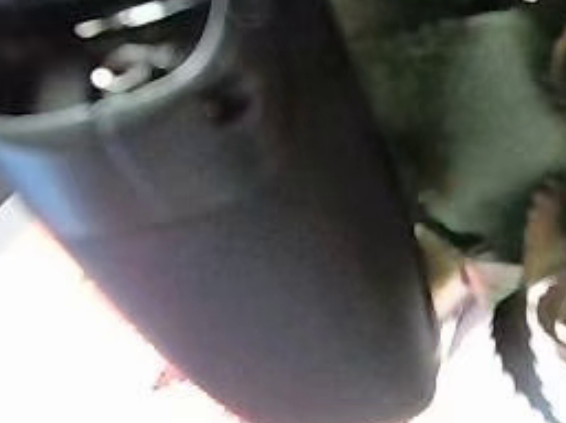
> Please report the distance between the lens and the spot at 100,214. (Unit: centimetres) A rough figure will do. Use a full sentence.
Measured from the camera, the spot at 100,214 is 7 centimetres away.
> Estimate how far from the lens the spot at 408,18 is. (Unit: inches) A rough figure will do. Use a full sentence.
The spot at 408,18 is at a depth of 3 inches.
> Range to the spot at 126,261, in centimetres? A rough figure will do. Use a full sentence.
Looking through the camera, the spot at 126,261 is about 7 centimetres away.
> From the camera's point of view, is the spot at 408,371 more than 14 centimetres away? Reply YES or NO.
NO
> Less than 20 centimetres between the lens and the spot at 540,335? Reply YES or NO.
YES
